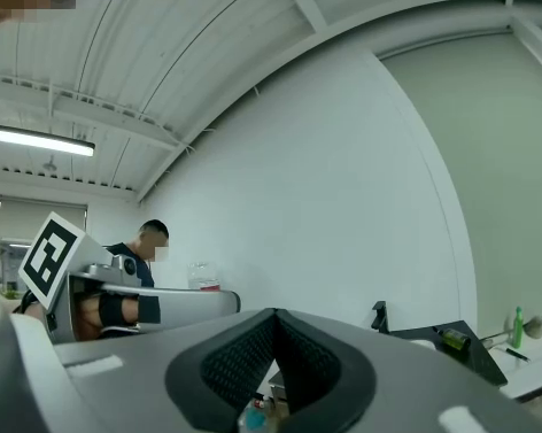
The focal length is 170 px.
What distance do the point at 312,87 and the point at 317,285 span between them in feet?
4.74

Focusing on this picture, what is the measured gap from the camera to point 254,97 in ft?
5.14

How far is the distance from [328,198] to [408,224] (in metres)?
0.47

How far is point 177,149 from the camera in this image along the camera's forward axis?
2107 millimetres

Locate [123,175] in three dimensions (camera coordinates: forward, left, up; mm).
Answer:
(2626, 2682, 773)

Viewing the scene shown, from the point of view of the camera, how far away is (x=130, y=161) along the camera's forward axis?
235.1 cm

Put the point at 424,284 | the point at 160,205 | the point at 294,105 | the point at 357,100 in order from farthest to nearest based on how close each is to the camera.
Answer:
the point at 160,205 → the point at 294,105 → the point at 357,100 → the point at 424,284

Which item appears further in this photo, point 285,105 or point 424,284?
point 285,105

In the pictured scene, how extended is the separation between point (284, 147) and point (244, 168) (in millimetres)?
428

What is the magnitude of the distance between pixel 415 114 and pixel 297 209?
932 mm

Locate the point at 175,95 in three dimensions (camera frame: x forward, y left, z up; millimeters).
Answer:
(1560, 1045, 1305)

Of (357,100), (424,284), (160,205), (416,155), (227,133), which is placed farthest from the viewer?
(160,205)

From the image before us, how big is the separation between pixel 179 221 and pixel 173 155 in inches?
35.75

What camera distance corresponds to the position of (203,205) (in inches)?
72.90

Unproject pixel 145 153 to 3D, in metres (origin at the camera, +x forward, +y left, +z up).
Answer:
(2.301, 1.931, 0.980)

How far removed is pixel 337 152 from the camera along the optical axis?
1.01 meters

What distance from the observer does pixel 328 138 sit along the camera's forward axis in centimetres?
105.2

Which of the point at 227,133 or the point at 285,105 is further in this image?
the point at 227,133

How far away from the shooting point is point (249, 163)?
147.5 cm

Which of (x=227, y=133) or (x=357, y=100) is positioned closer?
(x=357, y=100)

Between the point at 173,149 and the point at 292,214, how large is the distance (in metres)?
1.91

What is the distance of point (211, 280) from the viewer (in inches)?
54.17

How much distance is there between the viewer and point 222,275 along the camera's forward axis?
1557mm
